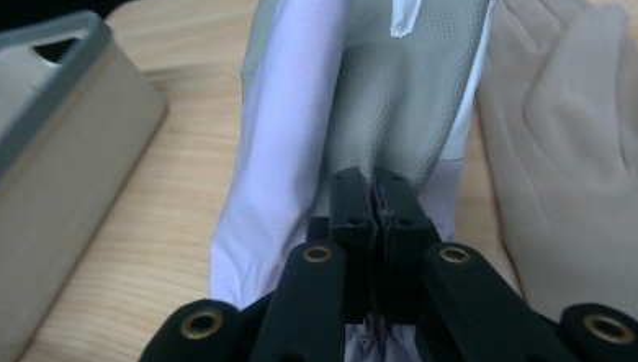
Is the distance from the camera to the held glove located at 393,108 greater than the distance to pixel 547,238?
No.
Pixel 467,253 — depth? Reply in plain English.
Approximately 7.1 centimeters.
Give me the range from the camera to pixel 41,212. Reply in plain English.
Depth: 23.5 centimeters.
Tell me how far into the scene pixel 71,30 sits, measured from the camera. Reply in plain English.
That's 29.5 centimeters.
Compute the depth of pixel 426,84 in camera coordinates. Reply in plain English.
The camera is 11.1 centimeters from pixel 426,84.
